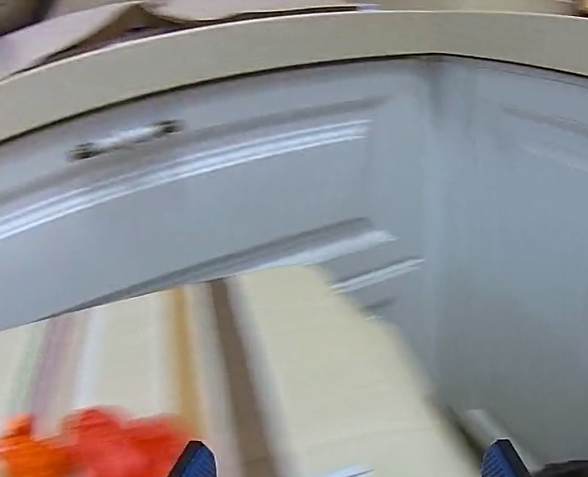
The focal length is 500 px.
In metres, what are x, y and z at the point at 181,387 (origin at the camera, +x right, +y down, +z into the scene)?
(-0.075, 0.094, 0.307)

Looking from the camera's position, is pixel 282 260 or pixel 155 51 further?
pixel 282 260

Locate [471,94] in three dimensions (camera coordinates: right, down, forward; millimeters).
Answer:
(225, -197, 607)

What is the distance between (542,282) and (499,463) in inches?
21.33

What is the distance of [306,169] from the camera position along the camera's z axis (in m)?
0.628

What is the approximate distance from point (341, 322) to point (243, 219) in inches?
11.52

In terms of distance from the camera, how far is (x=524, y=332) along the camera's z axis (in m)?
0.618

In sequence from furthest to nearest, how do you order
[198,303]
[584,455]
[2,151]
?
[584,455] → [2,151] → [198,303]

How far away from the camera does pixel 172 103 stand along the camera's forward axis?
52.6cm

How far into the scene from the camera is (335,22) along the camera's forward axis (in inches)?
21.64

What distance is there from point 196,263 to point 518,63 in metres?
0.446

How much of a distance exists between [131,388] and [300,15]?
431 mm

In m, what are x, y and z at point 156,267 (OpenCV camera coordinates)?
(-0.167, 0.030, 0.587)

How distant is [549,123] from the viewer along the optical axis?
1.629ft

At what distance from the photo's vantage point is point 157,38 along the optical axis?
0.479 m

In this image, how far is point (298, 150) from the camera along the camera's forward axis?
615 mm

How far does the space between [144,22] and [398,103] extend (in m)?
0.345

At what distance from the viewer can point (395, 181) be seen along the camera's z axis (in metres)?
0.694

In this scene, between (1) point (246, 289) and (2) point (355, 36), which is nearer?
(1) point (246, 289)

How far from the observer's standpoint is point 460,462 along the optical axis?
0.231 metres

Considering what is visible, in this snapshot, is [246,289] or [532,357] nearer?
[246,289]

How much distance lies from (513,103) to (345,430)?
456 mm

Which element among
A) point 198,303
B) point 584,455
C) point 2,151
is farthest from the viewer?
point 584,455
